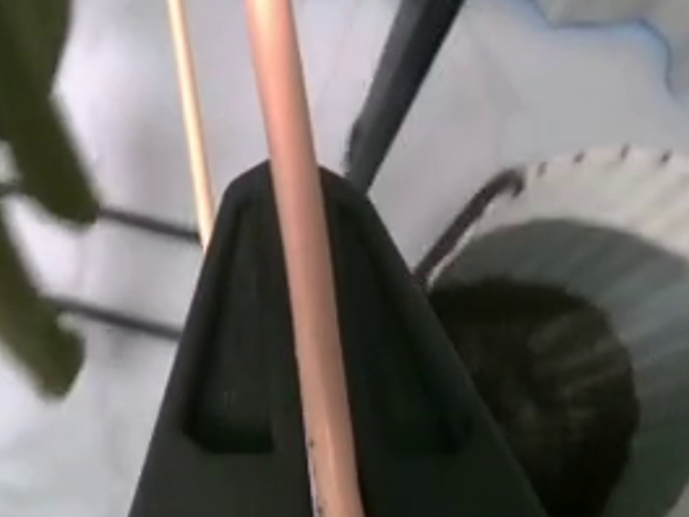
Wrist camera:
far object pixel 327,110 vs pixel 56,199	pixel 327,110
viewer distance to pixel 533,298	111.0 centimetres
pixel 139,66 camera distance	128.3 centimetres
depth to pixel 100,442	108.3 centimetres
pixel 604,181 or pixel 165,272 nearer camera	pixel 604,181
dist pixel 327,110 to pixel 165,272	34.9 centimetres
